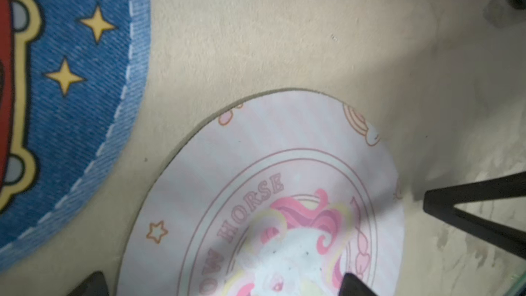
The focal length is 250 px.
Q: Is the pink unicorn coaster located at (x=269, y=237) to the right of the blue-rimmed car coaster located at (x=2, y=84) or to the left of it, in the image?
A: Right
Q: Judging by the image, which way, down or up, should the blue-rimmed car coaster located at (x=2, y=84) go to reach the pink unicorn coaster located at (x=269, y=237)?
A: Down
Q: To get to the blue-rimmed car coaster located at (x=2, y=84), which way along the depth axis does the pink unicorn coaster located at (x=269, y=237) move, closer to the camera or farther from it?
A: Closer
